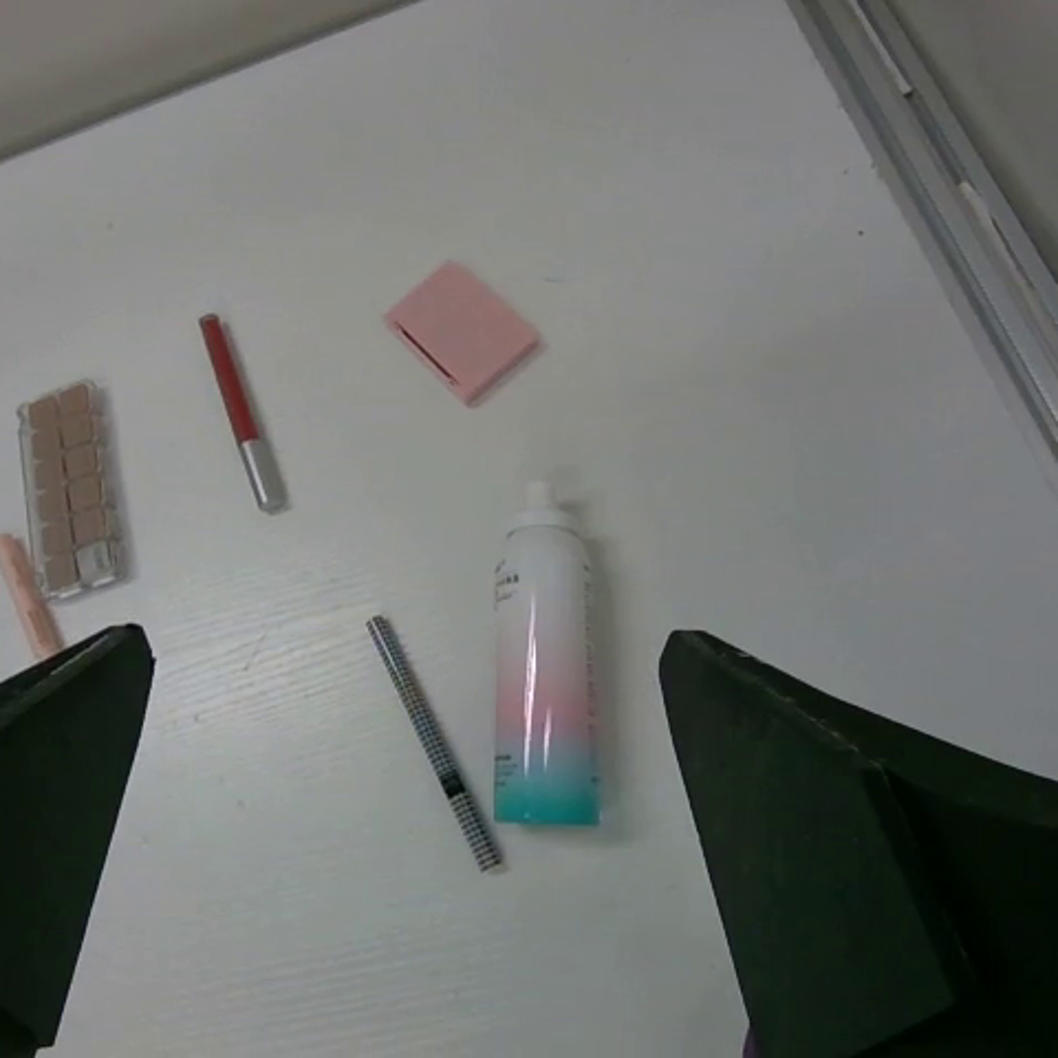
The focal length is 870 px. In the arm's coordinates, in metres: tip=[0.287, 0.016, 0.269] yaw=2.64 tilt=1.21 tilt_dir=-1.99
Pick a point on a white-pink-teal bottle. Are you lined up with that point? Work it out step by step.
White-pink-teal bottle: pixel (547, 754)
Going straight down, the gripper lands at: (537, 759)
Offset right in the picture ≈ 0.004 m
Offset up in the picture ≈ 0.001 m
Picture right, in the arm's axes = (cos(yaw), sin(yaw)) = (cos(2.64), sin(2.64)) = (-0.877, 0.481)
Picture up, in the arm's axes = (-sin(yaw), cos(yaw)) = (-0.481, -0.877)
Move = offset right · picture right + offset up · picture up = 0.004 · (-0.877, 0.481) + 0.001 · (-0.481, -0.877) = (-0.004, 0.001) m
New position = tip + move = (0.287, 0.016) + (-0.004, 0.001) = (0.283, 0.017) m
Distance to move = √((-0.004)² + 0.001²) = 0.004 m
Lined up (within 0.02 m)? 0.004 < 0.02, so yes
